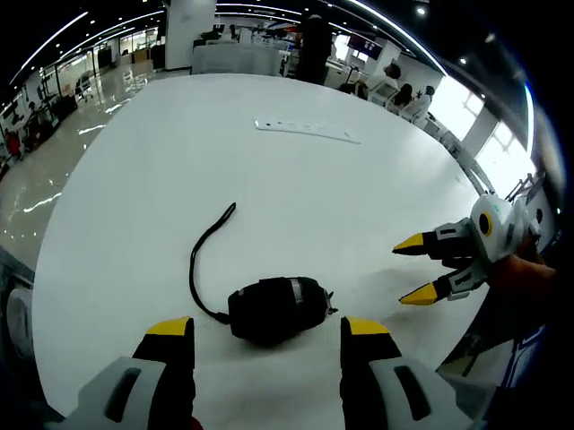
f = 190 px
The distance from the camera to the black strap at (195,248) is 21.7 cm.
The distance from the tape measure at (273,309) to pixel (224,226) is 14.7 cm.
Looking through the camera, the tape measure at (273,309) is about 13.2 cm away.
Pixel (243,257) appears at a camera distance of 23.0 cm.
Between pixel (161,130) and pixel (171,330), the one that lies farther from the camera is pixel (161,130).
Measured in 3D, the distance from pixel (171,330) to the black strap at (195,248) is 14.5 cm.
